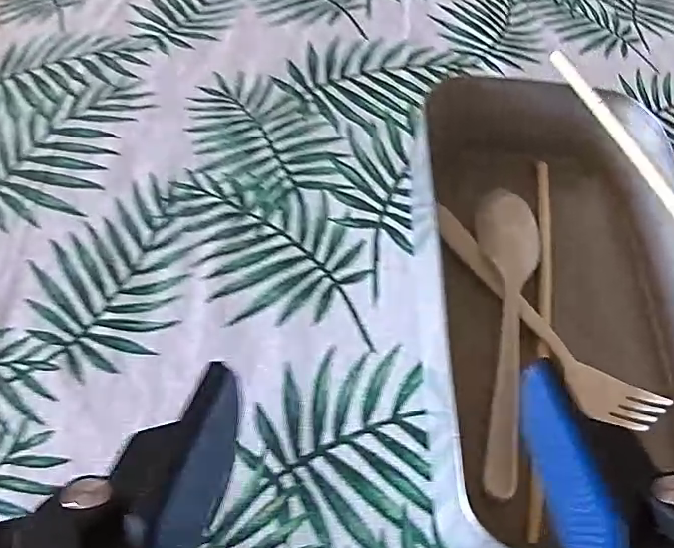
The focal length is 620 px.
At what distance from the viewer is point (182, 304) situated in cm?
26.4

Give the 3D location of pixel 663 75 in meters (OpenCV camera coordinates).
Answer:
(0.227, -0.136, 0.367)

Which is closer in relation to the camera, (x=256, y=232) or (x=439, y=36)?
(x=256, y=232)

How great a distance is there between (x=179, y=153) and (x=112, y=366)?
120 mm

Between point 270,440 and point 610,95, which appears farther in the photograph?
point 610,95

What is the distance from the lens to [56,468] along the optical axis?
0.222 metres

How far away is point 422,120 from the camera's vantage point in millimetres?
251

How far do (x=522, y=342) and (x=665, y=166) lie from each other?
0.357 feet

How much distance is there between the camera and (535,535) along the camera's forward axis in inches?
8.40

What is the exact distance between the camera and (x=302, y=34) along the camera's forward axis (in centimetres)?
36.4

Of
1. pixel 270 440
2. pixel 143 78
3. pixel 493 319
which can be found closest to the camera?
pixel 270 440

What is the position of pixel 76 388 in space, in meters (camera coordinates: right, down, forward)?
(-0.110, 0.049, 0.240)

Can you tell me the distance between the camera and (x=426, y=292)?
22.7 centimetres

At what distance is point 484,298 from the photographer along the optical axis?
0.883 feet

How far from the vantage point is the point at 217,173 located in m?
0.303

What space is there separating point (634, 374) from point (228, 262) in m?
0.191

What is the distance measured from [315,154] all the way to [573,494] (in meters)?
0.245

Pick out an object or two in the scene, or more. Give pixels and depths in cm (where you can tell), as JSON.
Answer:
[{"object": "pale spoon", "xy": [508, 240], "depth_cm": 27.1}, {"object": "chopstick", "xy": [658, 188]}, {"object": "fork", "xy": [624, 398], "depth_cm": 23.9}]
